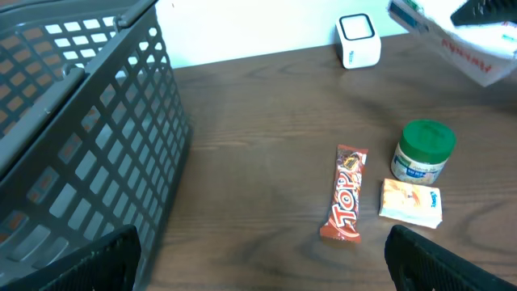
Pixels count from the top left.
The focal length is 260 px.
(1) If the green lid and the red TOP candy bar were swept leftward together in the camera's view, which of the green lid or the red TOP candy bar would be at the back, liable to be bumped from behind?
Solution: the green lid
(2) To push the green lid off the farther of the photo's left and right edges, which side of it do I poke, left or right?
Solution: right
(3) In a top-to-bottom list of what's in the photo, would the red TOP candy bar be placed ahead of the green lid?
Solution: no
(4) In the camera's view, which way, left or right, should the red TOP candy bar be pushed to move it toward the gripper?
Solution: left
